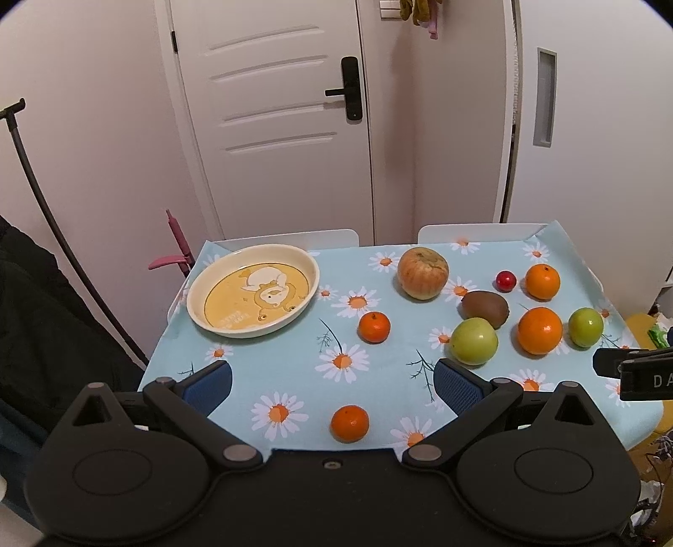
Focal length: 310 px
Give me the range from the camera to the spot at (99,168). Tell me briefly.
The scene depth at the spot at (99,168) is 0.700 m.
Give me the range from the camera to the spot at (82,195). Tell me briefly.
The scene depth at the spot at (82,195) is 0.644 m.
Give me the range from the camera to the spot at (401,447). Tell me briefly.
The scene depth at the spot at (401,447) is 0.273 m.
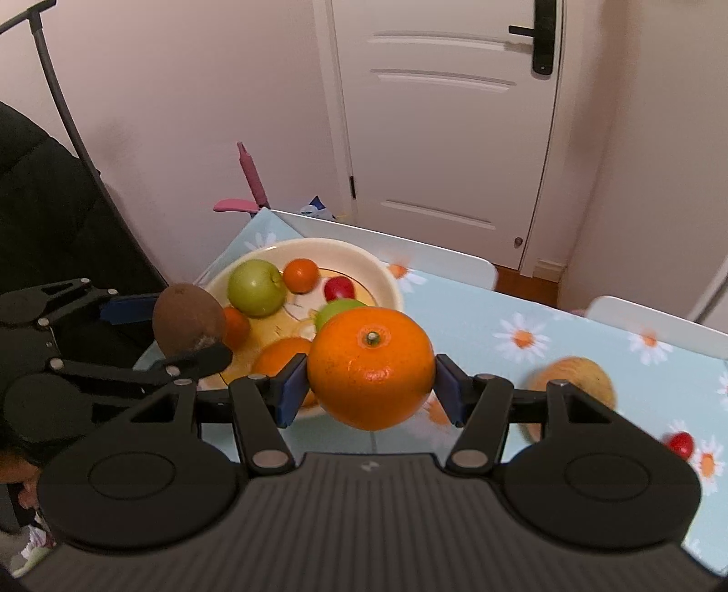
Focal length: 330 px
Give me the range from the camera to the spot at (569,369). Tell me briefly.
The scene depth at the spot at (569,369) is 0.199 m.
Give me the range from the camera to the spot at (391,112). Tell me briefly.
The scene depth at the spot at (391,112) is 1.116 m.
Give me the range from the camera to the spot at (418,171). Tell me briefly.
The scene depth at the spot at (418,171) is 1.245 m.
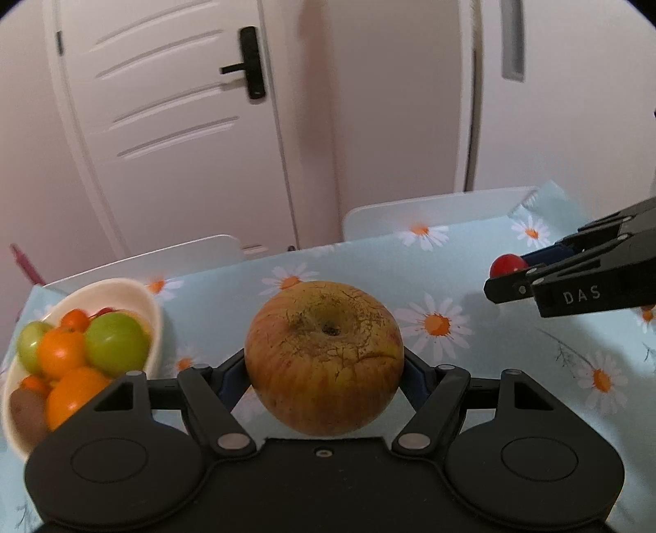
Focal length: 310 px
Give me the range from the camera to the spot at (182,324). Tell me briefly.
The scene depth at the spot at (182,324) is 0.250 m.
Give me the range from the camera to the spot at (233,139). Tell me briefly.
The scene depth at the spot at (233,139) is 0.980 m.
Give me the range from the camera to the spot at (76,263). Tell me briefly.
The scene depth at the spot at (76,263) is 0.843 m.
